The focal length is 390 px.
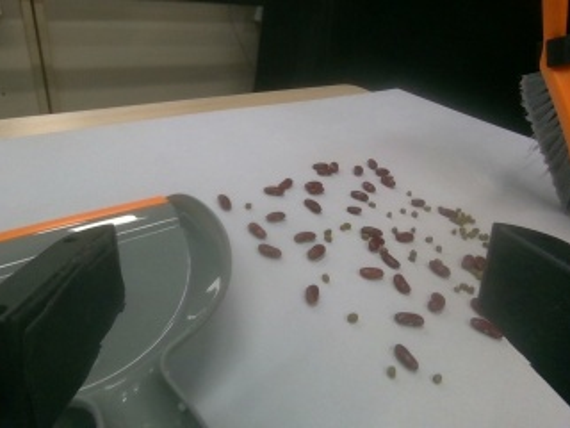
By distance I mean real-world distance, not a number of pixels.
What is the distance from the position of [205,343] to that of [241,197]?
0.467 ft

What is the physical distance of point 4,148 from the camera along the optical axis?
30.7cm

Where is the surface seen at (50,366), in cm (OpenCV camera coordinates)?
(-3.9, 2.5, 6.1)

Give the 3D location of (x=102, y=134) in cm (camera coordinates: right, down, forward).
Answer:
(-17.4, -7.6, 35.7)

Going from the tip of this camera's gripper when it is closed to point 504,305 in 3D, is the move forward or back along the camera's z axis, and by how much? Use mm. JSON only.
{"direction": "back", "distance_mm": 28}

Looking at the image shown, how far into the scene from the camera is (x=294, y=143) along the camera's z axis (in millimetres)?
417

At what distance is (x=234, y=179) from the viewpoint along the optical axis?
329 millimetres

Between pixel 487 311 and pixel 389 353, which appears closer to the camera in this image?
pixel 487 311

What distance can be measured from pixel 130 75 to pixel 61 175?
1307mm

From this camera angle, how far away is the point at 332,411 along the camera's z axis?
17.1 cm

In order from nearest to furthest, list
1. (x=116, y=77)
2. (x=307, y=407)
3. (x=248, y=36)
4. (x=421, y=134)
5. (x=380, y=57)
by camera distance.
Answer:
1. (x=307, y=407)
2. (x=421, y=134)
3. (x=380, y=57)
4. (x=116, y=77)
5. (x=248, y=36)

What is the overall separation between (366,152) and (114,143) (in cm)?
25.7

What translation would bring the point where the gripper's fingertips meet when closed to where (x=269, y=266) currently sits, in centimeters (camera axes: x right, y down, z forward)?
(-1.3, 2.6, 13.0)

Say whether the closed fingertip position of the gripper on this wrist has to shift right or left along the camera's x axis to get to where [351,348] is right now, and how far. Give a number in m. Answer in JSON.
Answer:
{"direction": "right", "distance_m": 0.031}

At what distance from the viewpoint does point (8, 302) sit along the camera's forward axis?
58 mm

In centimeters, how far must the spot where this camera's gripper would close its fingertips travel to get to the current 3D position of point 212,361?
9.8

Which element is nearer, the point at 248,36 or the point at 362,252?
the point at 362,252

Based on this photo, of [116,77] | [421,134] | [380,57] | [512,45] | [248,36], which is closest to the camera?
[421,134]

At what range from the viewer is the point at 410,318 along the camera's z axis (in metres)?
0.223

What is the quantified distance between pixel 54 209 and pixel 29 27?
123.7cm

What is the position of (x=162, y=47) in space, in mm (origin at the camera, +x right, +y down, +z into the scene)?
(-469, -639, 1453)

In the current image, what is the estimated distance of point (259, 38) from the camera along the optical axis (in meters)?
1.699

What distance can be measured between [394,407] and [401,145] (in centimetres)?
34.1

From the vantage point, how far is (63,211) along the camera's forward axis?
0.835 feet

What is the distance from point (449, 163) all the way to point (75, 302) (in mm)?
437

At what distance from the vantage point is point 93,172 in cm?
30.2
